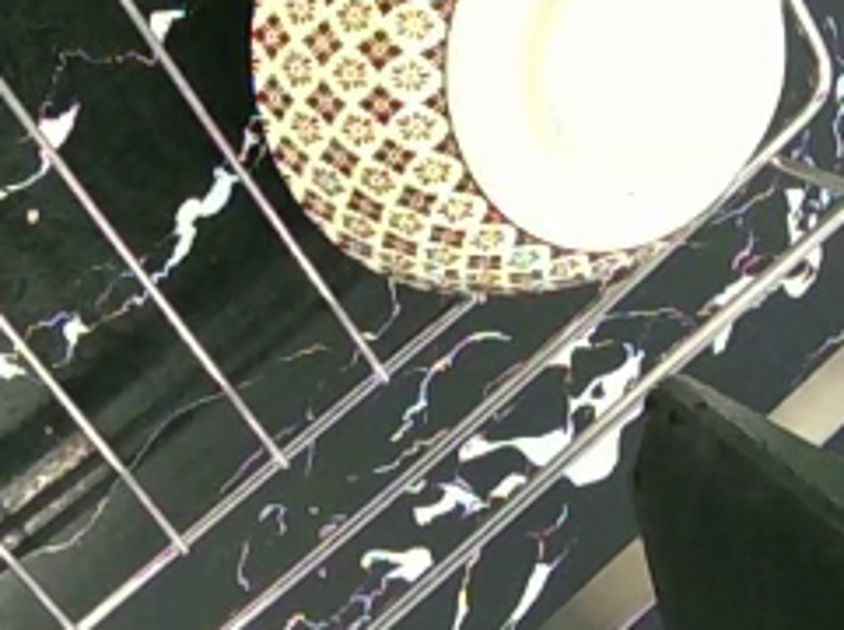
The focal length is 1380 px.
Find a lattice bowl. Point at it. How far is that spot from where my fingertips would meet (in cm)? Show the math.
Where the fingertips would meet: at (232, 407), depth ≈ 14.9 cm
Lattice bowl: at (520, 43), depth ≈ 24.2 cm
Ahead = object depth − fingertip depth = 24.2 − 14.9 = 9.3 cm
Right of the fingertips ≈ 5.0 cm
Down from the fingertips ≈ -5.2 cm
Straight-line distance = √(ahead² + right² + down²) = √(9.3² + 5.0² + (-5.2)²) = 11.8 cm
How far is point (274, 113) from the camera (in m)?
0.282
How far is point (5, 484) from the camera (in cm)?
31.3
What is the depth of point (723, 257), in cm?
37.5
